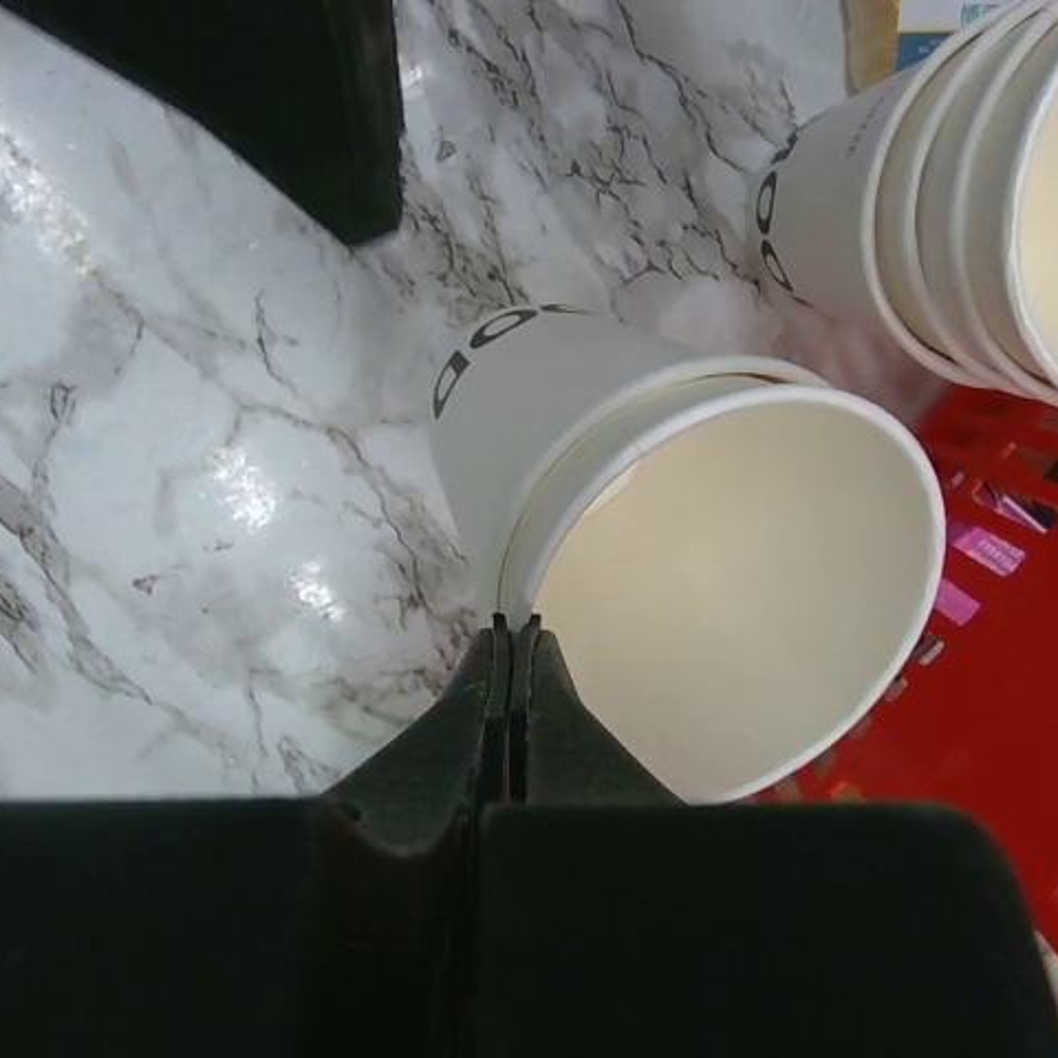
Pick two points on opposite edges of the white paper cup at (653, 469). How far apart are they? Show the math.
True size: about 12.2 cm
Endpoints: (519, 326), (872, 702)
Size in the image = sqrt((872 - 519)^2 + (702 - 326)^2) = 516 px
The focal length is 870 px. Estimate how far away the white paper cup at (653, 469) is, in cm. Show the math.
Depth = focal length * true size / size in the image = 870 * 12.2 / 516 = 20.6 cm
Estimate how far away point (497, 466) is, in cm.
16.7
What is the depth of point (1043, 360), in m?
0.161
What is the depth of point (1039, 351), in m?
0.159
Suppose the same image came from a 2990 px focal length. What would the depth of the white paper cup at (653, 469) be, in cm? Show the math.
Depth = focal length * true size / size in the image = 2990 * 12.2 / 516 = 70.7 cm
